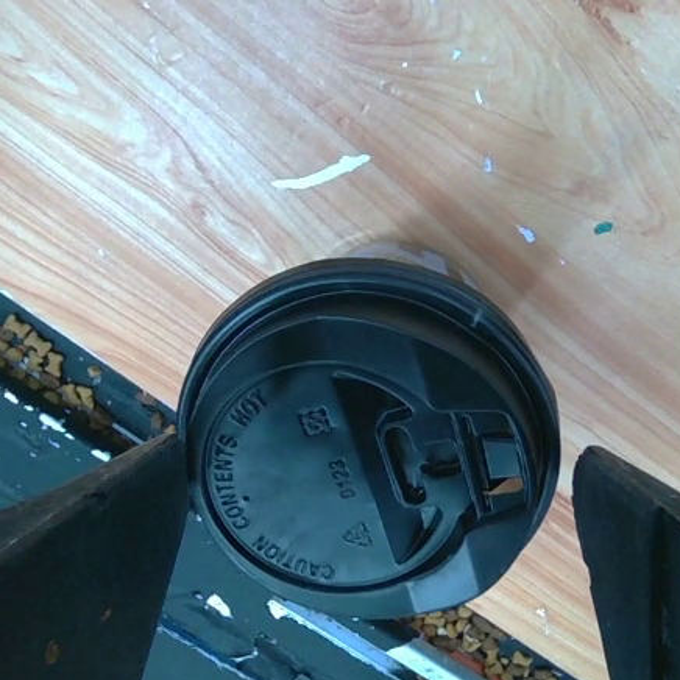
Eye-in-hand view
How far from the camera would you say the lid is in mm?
144 millimetres

